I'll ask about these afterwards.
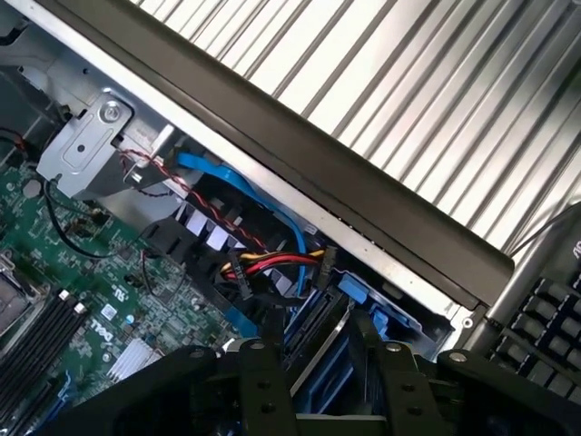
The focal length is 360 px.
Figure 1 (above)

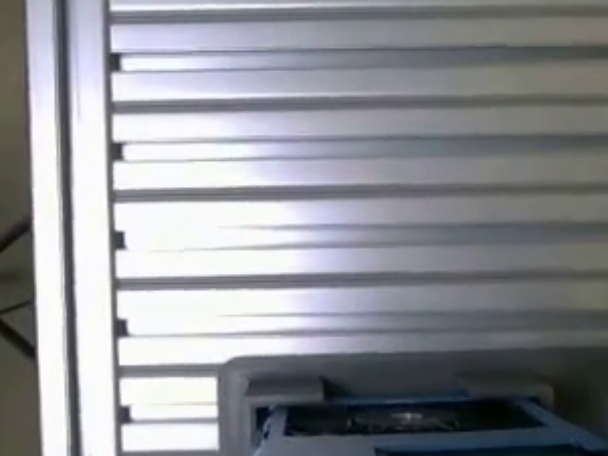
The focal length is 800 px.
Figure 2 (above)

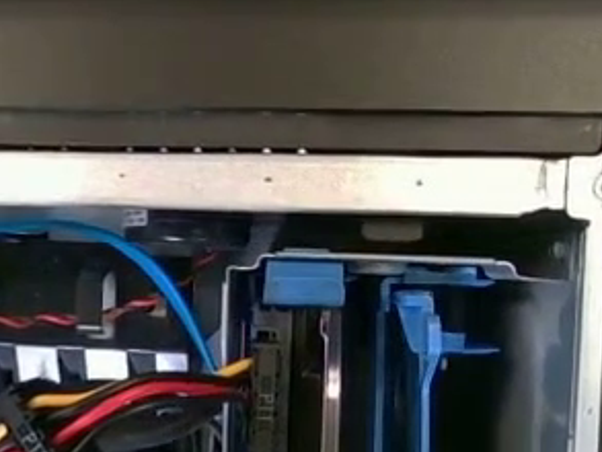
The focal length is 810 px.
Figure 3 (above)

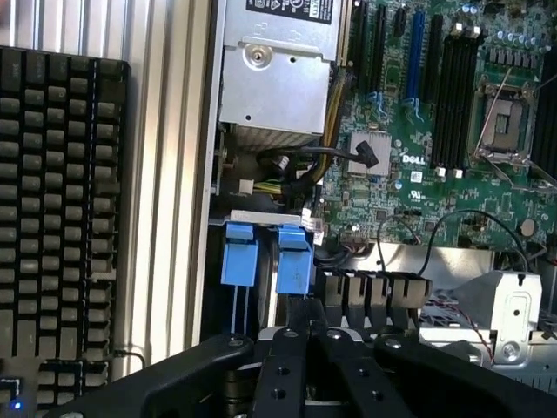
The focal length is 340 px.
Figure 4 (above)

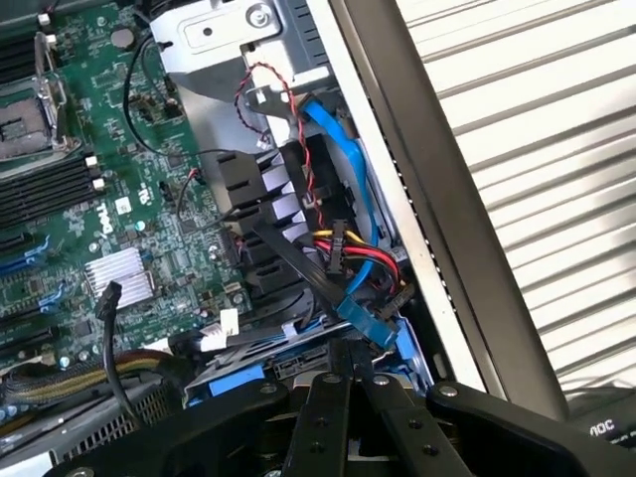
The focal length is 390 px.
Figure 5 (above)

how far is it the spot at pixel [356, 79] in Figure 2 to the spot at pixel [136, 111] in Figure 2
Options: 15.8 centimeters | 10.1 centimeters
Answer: 10.1 centimeters
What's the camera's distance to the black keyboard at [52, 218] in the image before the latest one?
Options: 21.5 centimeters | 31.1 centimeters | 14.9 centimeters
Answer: 31.1 centimeters
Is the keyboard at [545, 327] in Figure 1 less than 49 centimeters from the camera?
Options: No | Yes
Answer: Yes
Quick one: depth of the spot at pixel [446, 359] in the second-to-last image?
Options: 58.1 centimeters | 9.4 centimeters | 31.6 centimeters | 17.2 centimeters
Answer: 9.4 centimeters
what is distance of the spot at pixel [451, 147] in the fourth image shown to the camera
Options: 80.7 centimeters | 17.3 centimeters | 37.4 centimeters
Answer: 37.4 centimeters
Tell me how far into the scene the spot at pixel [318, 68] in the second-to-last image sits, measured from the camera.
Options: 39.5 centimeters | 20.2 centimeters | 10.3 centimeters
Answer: 20.2 centimeters
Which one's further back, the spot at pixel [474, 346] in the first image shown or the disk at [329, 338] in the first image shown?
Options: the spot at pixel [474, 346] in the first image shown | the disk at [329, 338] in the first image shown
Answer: the spot at pixel [474, 346] in the first image shown
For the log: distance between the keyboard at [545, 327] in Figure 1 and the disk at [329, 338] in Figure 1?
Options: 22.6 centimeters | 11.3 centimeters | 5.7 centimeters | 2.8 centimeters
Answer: 22.6 centimeters
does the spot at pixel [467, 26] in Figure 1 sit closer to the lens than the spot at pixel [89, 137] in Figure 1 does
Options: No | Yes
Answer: No
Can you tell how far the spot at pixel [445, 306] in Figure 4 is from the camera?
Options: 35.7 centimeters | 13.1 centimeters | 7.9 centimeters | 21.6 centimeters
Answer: 35.7 centimeters
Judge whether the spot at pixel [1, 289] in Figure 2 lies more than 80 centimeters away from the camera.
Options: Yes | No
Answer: Yes
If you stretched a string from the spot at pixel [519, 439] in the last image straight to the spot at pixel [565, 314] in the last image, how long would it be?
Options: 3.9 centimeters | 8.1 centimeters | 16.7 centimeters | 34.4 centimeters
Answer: 34.4 centimeters
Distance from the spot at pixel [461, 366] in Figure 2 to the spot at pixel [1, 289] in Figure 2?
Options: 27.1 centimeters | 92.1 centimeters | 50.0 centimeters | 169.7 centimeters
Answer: 92.1 centimeters
